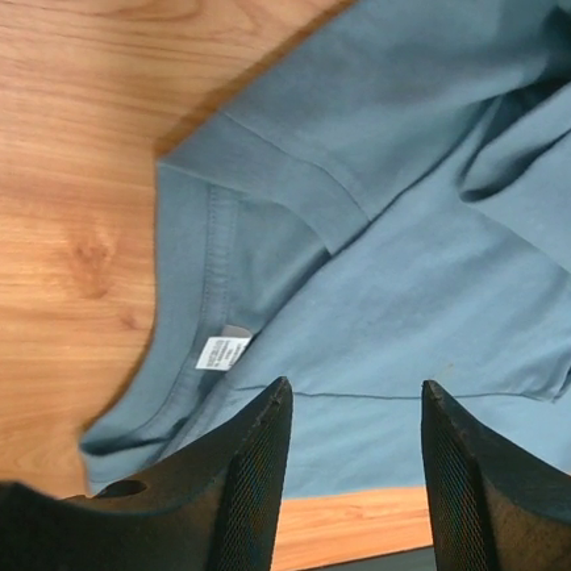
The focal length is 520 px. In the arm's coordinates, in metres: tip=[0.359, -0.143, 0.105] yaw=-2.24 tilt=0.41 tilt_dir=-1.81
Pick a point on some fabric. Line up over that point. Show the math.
Fabric: pixel (476, 196)
Spot straight below the gripper: (277, 239)
Gap right in the image ≈ 0.087 m
Gap up in the image ≈ 0.009 m
Image right, in the arm's axes = (cos(yaw), sin(yaw)) = (cos(-2.24), sin(-2.24)) = (-0.620, -0.784)
Image up, in the arm's axes = (-sin(yaw), cos(yaw)) = (0.784, -0.620)
Move = gap right * image right + gap up * image up = 0.087 * (-0.620, -0.784) + 0.009 * (0.784, -0.620) = (-0.047, -0.074) m
Target = tip + move = (0.359, -0.143) + (-0.047, -0.074) = (0.312, -0.217) m
Length of the move = sqrt((-0.047)^2 + (-0.074)^2) = 0.088 m
Lined up before moving (within 0.02 m)? 0.088 >= 0.02, so no
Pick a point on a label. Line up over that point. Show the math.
Label: pixel (223, 351)
Spot straight below the gripper: (277, 239)
Gap right in the image ≈ -0.032 m
Gap up in the image ≈ -0.050 m
Image right, in the arm's axes = (cos(yaw), sin(yaw)) = (cos(-2.24), sin(-2.24)) = (-0.620, -0.784)
Image up, in the arm's axes = (-sin(yaw), cos(yaw)) = (0.784, -0.620)
Move = gap right * image right + gap up * image up = -0.032 * (-0.620, -0.784) + (-0.050) * (0.784, -0.620) = (-0.019, 0.056) m
Target = tip + move = (0.359, -0.143) + (-0.019, 0.056) = (0.340, -0.087) m
Length of the move = sqrt((-0.019)^2 + 0.056^2) = 0.059 m
Lined up before moving (within 0.02 m)? 0.059 >= 0.02, so no
